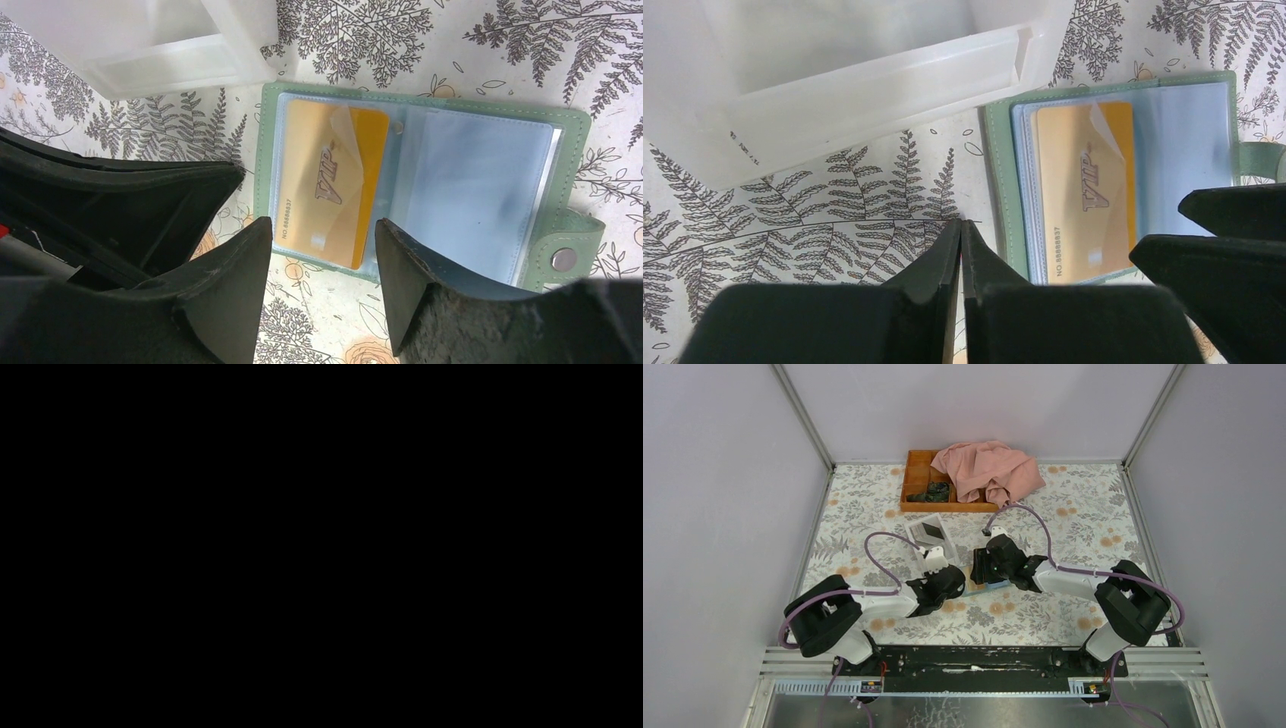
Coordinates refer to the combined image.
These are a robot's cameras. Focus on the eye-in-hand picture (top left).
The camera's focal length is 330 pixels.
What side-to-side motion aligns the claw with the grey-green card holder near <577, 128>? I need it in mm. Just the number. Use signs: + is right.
111
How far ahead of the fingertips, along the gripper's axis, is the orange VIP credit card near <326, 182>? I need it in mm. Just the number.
34
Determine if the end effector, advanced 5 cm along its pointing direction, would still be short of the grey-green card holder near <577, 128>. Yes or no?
No.
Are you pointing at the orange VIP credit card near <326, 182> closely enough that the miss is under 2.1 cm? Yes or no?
Yes.
